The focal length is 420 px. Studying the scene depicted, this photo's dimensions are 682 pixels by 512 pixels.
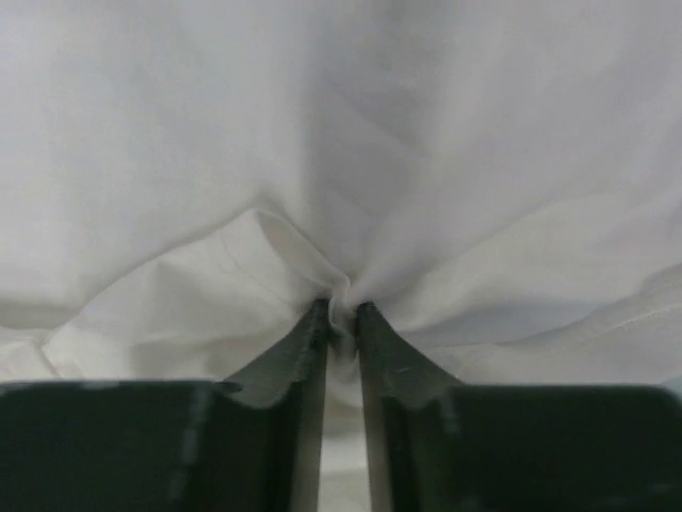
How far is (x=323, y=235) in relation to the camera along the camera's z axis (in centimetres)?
13.5

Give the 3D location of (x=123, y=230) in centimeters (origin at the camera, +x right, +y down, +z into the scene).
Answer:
(-7.3, -0.9, 13.5)

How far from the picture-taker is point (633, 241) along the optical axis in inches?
5.33

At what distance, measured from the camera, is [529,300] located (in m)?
0.145

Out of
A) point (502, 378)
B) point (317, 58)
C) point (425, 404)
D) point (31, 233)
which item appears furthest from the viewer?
point (502, 378)

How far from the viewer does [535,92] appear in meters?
0.116

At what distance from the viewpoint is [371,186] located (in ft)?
0.418

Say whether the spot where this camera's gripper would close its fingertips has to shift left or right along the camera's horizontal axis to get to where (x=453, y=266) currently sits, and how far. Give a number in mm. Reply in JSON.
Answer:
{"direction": "right", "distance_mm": 37}

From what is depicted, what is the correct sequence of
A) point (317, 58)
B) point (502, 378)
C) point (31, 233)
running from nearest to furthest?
point (317, 58), point (31, 233), point (502, 378)

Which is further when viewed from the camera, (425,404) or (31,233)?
(31,233)

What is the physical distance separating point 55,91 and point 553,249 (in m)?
0.160

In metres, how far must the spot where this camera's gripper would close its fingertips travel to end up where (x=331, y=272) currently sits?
0.016

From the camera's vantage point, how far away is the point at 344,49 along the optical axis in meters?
0.113

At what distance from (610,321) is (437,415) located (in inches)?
5.74

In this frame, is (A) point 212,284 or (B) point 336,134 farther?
(A) point 212,284

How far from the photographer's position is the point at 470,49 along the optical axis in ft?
0.367

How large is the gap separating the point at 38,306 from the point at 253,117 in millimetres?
108

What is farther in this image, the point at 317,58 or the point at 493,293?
the point at 493,293

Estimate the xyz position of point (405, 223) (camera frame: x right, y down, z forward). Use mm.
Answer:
(19, -11, 131)

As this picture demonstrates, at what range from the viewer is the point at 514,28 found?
109 millimetres

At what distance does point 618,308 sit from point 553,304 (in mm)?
25

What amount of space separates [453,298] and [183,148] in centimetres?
9.9

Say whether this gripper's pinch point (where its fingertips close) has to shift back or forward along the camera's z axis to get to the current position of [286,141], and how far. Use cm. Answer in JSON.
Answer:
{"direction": "back", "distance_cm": 2.7}

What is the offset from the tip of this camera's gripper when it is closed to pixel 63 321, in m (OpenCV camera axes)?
(-0.105, 0.007, 0.005)

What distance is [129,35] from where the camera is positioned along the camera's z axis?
11.3 centimetres

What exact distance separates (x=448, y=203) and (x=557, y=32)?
0.174 feet

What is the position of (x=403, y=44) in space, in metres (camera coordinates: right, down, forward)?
(0.016, -0.058, 0.112)
